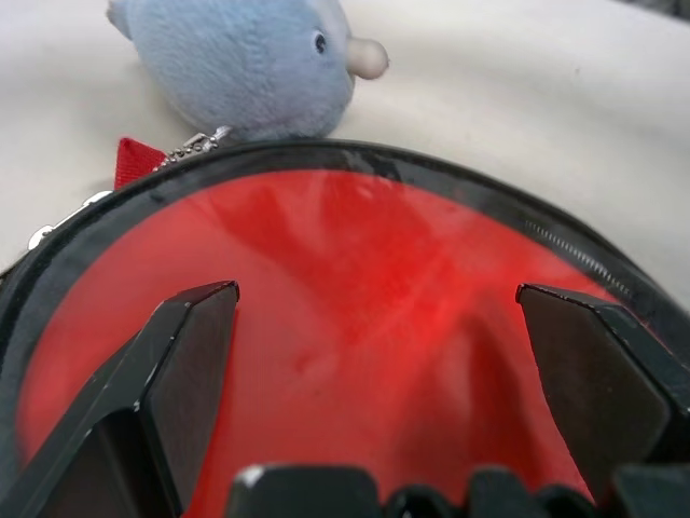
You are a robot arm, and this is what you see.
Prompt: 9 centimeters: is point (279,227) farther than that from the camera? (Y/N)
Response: Y

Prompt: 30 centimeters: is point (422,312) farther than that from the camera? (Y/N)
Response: N

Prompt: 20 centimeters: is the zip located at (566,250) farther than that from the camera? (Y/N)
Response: N

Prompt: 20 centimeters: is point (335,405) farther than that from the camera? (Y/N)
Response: N

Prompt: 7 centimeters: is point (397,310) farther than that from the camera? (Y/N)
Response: Y

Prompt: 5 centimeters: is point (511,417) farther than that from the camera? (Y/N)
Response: Y

